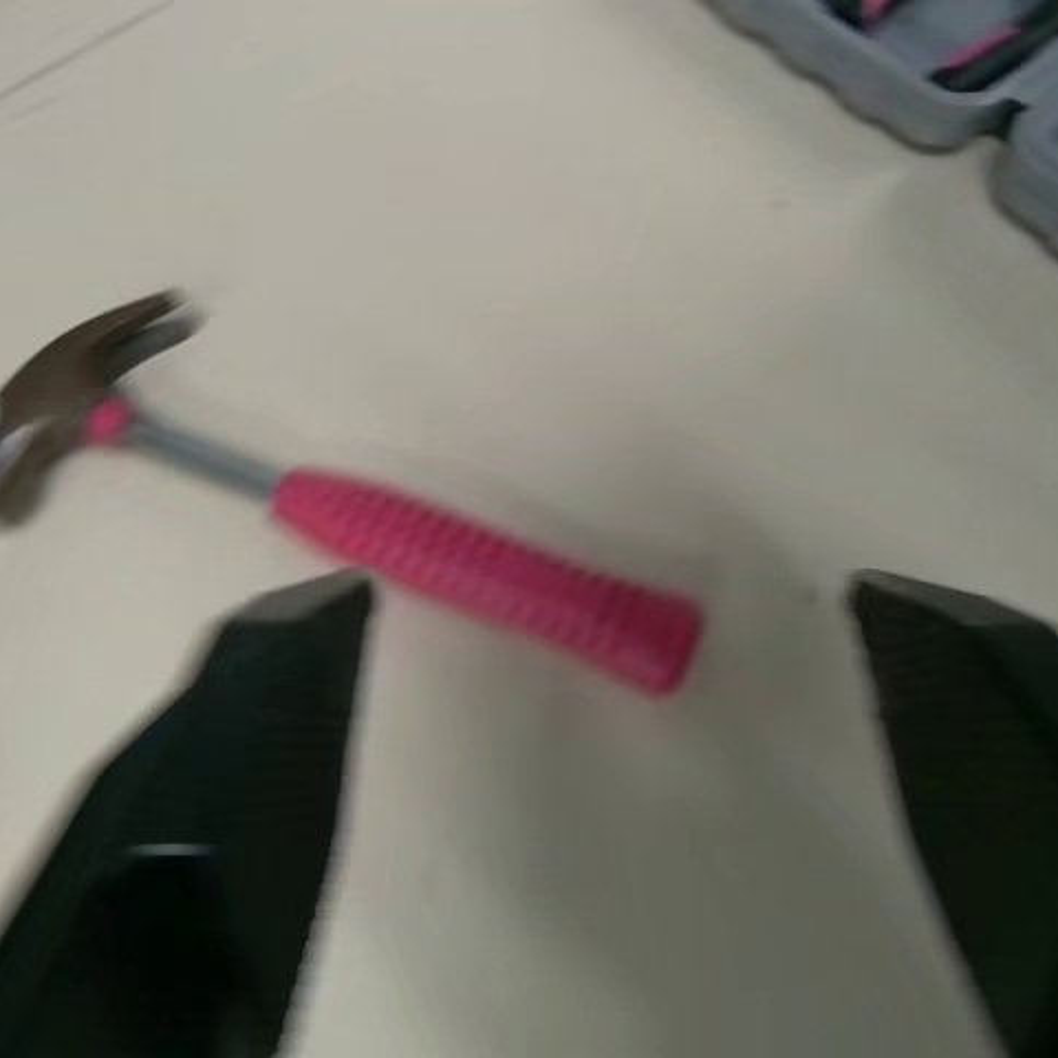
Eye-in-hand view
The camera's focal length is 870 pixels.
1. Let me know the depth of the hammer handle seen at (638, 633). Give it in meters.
0.181 meters.
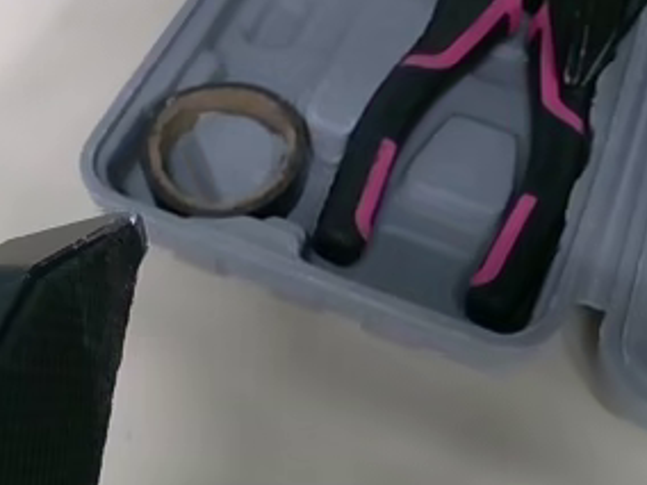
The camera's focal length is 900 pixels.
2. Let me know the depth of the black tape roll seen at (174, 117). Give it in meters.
0.234 meters.
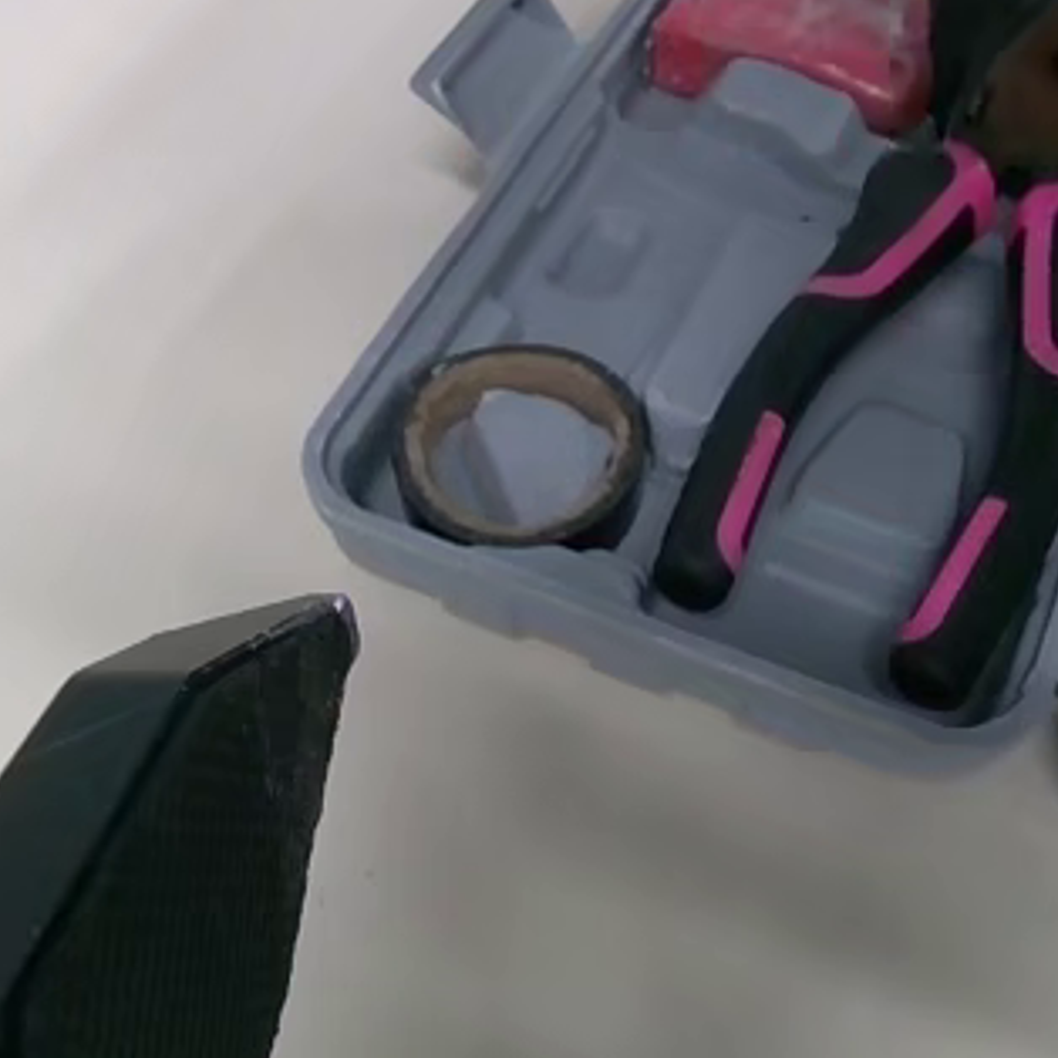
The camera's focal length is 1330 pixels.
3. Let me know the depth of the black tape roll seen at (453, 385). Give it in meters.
0.226 meters.
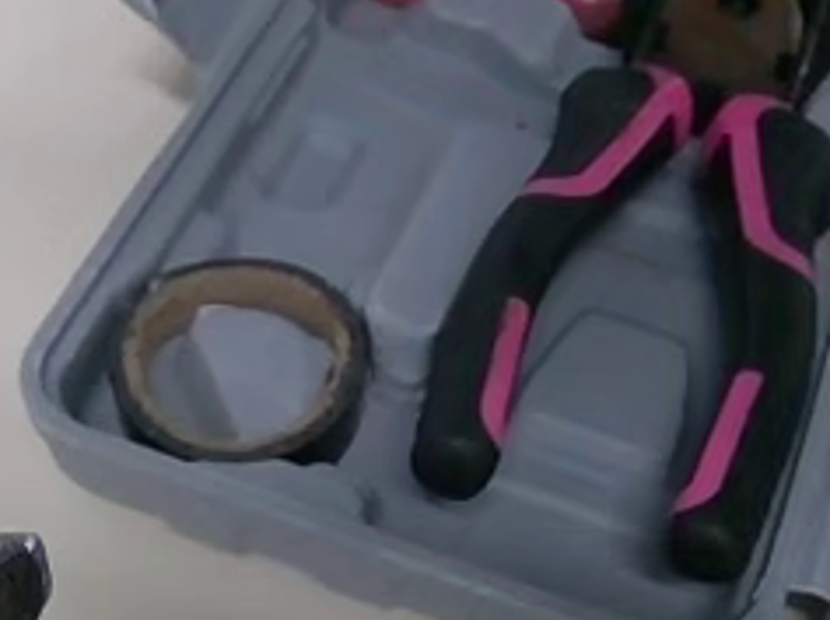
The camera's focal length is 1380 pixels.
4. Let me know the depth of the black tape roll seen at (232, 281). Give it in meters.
0.233 meters.
